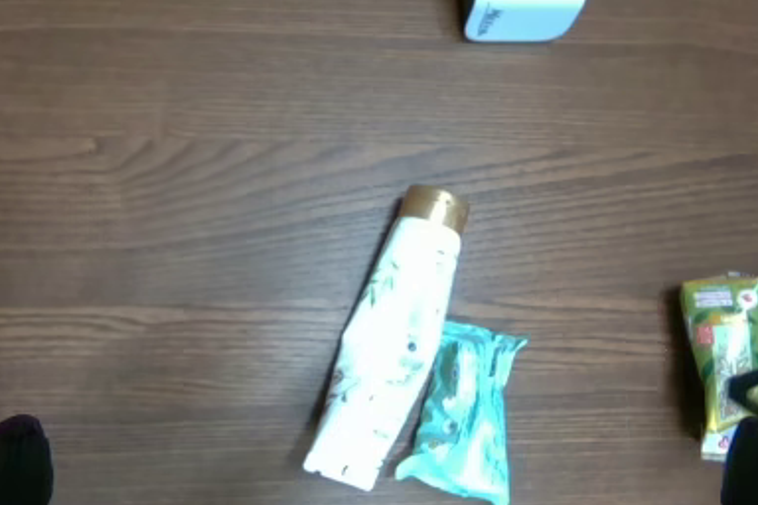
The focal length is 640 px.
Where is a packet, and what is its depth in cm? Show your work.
Location: (458, 462)
Endpoints: (450, 491), (503, 334)
Apparent size = sqrt((503 - 450)^2 + (491 - 334)^2) = 166 px
Actual size: about 11.4 cm
Distance = focal length * actual size / apparent size = 640 * 11.4 / 166 = 44.0 cm
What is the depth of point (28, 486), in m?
0.091
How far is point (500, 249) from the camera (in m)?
0.497
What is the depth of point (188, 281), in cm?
45.7
